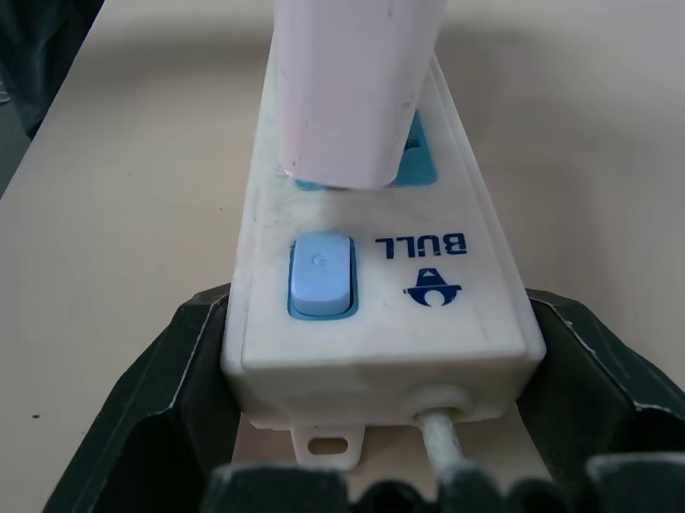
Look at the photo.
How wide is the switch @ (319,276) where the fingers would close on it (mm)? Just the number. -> 11
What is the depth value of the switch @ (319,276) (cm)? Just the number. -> 7.8
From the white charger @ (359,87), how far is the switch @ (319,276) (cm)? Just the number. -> 3.4
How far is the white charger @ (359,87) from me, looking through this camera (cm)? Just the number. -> 7.0
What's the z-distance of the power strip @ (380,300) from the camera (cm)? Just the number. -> 7.6
